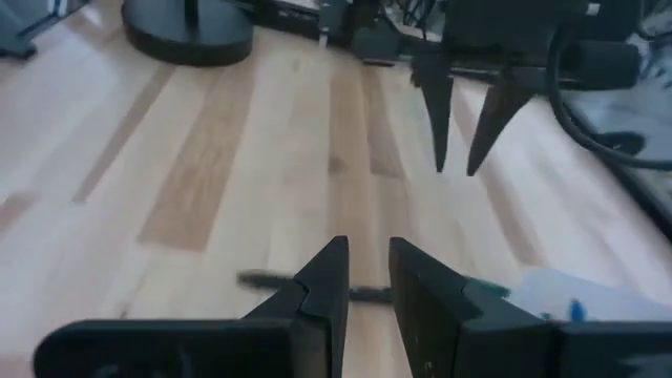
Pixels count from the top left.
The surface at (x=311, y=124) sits 0.38 m from the camera.
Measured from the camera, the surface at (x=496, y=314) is 0.06 m away.
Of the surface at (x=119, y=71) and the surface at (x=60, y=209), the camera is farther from the surface at (x=119, y=71).
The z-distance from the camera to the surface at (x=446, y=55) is 0.24 m.
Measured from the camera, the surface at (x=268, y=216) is 0.27 m away.
